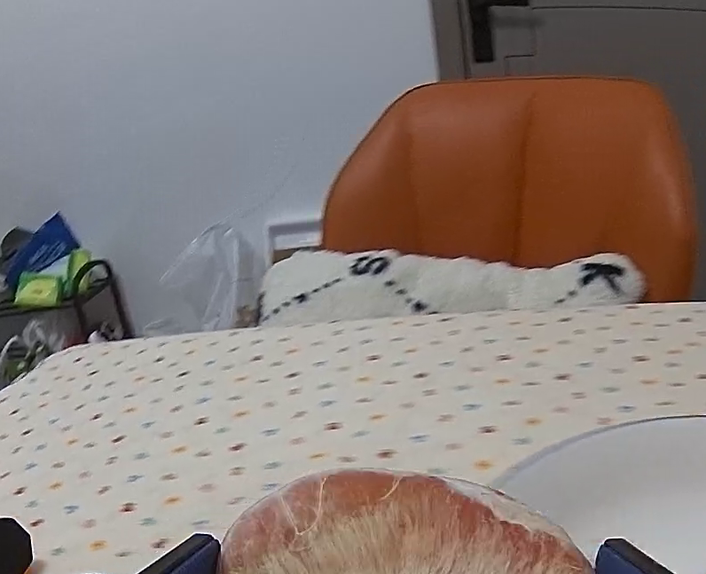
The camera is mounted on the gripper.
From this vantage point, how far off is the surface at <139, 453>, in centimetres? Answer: 37 cm
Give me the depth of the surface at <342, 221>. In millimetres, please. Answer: 845 mm
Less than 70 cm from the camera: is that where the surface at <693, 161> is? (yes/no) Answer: no
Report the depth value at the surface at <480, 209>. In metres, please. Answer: 0.81 m
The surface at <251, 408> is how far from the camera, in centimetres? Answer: 40 cm
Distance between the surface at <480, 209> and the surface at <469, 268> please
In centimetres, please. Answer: 11 cm
